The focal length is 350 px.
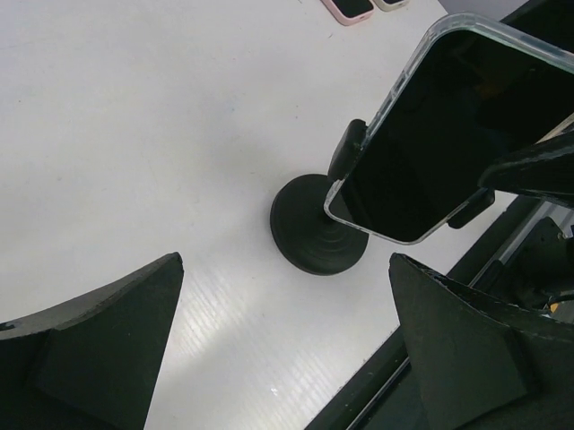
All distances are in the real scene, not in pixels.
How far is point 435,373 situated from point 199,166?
0.30 metres

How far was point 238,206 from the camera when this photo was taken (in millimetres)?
358

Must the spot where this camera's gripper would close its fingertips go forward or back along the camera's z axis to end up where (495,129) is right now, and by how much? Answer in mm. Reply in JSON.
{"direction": "forward", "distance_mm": 20}

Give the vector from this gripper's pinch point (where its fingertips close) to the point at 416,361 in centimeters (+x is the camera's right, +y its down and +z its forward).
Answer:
(4.5, 3.0, -3.1)

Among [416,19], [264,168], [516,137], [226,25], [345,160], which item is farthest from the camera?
[416,19]

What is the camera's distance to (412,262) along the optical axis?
12.6 cm

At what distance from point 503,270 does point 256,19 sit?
18.01 inches

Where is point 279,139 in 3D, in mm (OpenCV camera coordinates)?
(-11, -93, 403)

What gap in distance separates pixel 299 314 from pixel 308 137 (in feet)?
0.68

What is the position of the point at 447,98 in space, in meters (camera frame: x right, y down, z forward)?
(0.074, -0.057, 0.163)

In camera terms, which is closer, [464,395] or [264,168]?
[464,395]

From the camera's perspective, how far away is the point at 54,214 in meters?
0.29

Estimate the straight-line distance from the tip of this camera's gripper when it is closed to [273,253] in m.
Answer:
0.21

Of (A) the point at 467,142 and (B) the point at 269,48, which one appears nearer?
(A) the point at 467,142

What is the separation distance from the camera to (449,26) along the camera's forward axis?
0.14 metres

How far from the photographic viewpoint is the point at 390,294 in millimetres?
389

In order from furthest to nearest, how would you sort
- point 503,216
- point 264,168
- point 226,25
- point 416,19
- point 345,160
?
point 416,19 > point 503,216 > point 226,25 > point 264,168 > point 345,160

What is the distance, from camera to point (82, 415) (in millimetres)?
79

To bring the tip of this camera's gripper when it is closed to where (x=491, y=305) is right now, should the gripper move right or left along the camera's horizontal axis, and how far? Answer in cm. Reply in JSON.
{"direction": "right", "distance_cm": 5.4}

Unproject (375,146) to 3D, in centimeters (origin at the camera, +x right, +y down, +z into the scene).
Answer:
(4.9, -4.2, 19.9)

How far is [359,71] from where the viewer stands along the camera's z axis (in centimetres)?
49.0

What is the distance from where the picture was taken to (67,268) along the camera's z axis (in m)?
0.29

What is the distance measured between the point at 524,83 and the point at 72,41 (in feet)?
1.30

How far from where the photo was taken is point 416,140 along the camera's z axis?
0.615 ft

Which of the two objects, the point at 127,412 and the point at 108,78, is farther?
the point at 108,78

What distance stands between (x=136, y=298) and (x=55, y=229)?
24.0 cm

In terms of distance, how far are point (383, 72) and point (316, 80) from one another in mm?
120
